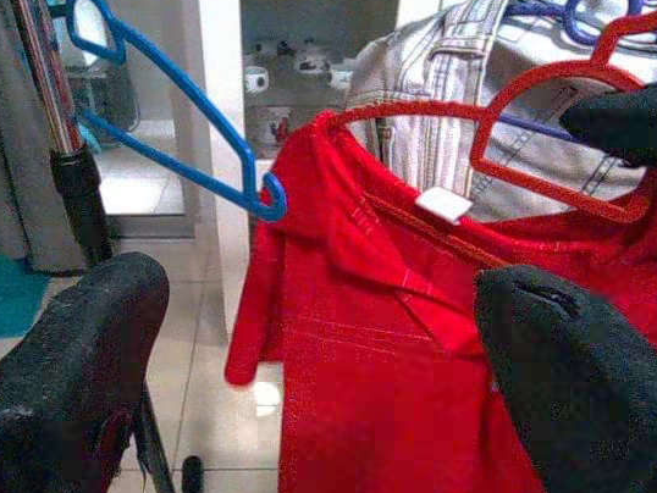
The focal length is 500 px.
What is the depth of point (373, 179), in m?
0.307
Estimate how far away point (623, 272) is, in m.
0.250
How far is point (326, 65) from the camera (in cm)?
90.7
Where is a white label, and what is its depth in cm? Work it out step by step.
Location: (447, 205)
Endpoints: (422, 192), (464, 213)
Size in the image = sqrt((464 - 422)^2 + (213 - 192)^2) = 47 px
Real size: about 2.7 cm
Depth = focal length * real size / size in the image = 500 * 2.7 / 47 = 28.7 cm
